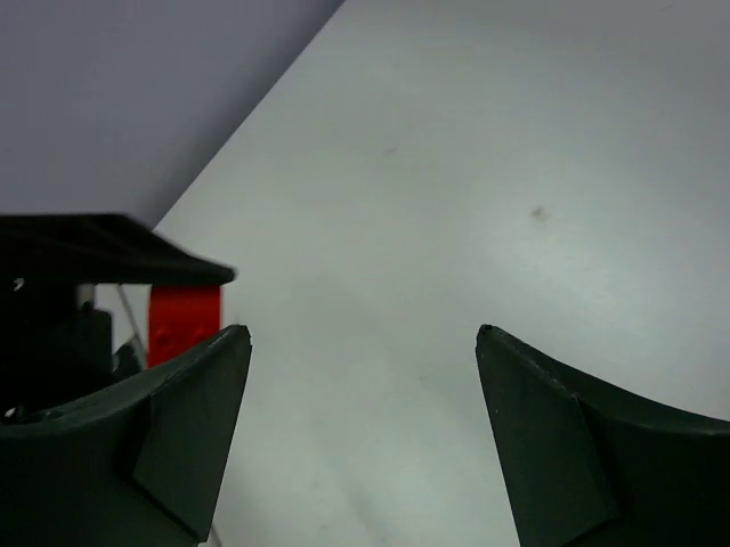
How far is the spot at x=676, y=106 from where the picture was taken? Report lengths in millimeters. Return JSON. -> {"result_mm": 373}
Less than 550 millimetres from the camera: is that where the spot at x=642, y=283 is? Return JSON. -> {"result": true}
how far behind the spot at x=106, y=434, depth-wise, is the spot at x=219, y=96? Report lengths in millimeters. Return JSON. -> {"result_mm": 640}
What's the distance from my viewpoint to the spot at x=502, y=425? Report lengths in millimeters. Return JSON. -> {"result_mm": 121}
